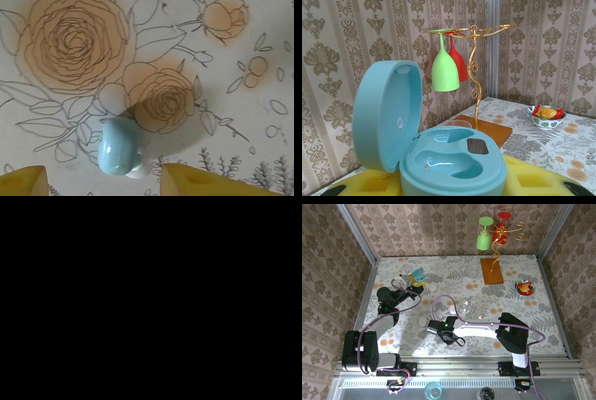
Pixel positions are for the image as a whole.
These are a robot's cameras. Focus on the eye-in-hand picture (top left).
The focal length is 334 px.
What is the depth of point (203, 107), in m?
0.134
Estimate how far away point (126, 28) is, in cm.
11.9
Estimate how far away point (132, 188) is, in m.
0.136
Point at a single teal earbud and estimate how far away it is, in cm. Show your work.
Pixel: (117, 145)
Edge pixels: (120, 116), (120, 175)
Span in pixels = 175 − 116 = 59 px
Real span ≈ 2.1 cm
Distance = focal length × real span / span in pixels = 334 × 2.1 / 59 = 11.9 cm
